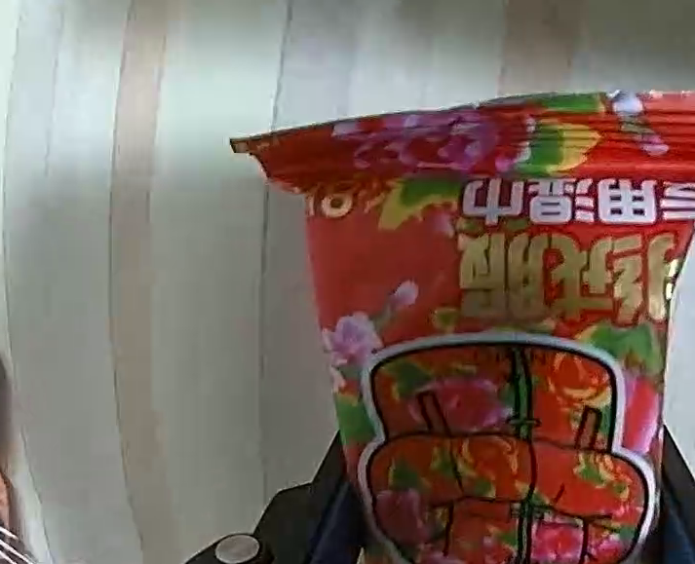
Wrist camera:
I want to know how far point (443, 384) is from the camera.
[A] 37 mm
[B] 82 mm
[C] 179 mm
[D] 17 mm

[B] 82 mm

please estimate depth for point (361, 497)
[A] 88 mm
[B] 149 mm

[A] 88 mm

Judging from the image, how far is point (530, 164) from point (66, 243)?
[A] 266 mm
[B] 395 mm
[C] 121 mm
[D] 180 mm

[C] 121 mm

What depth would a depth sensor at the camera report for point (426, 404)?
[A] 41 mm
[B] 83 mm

[B] 83 mm

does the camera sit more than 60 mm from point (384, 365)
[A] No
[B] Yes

[B] Yes

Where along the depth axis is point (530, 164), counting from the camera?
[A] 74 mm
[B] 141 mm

[A] 74 mm

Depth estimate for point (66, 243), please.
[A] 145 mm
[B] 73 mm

[A] 145 mm

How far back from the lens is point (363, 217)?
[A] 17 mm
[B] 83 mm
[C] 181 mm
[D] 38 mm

[B] 83 mm

